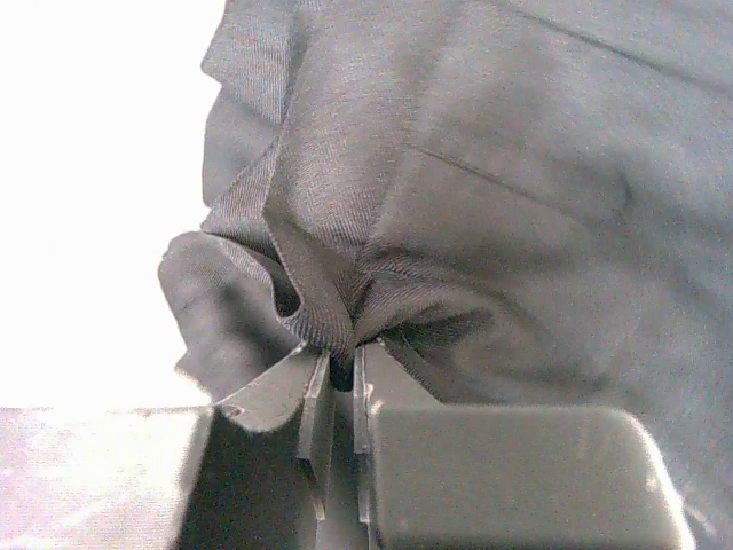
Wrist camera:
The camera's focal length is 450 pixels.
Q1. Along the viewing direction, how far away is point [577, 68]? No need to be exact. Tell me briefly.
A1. Somewhere near 16 centimeters.

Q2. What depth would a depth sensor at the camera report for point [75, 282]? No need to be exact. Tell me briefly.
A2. The depth is 31 centimeters.

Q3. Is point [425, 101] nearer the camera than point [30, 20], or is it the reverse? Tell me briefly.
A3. Point [425, 101] is closer.

